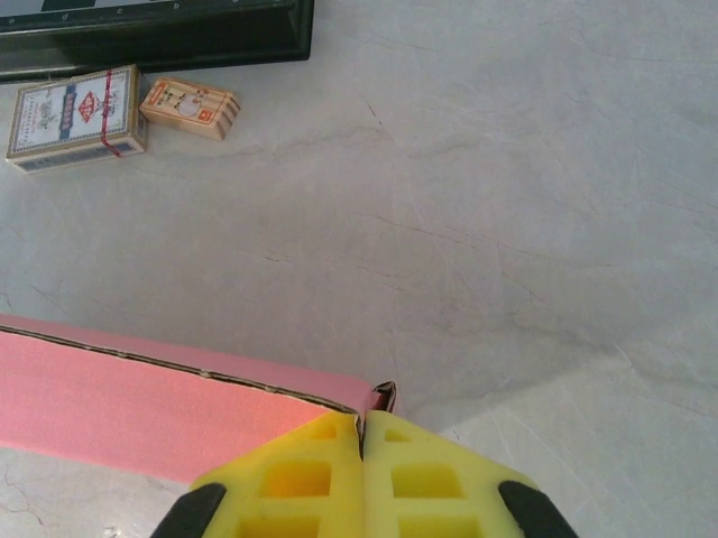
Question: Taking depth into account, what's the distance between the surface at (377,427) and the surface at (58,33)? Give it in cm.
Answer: Around 34.5 cm

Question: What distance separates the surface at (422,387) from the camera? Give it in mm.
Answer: Around 223 mm

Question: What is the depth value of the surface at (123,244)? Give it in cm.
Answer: Around 27.4 cm

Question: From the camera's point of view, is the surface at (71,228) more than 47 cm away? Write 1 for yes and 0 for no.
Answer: 0

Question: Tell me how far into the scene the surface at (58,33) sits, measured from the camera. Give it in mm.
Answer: Around 291 mm

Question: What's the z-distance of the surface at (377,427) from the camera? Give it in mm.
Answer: Around 82 mm

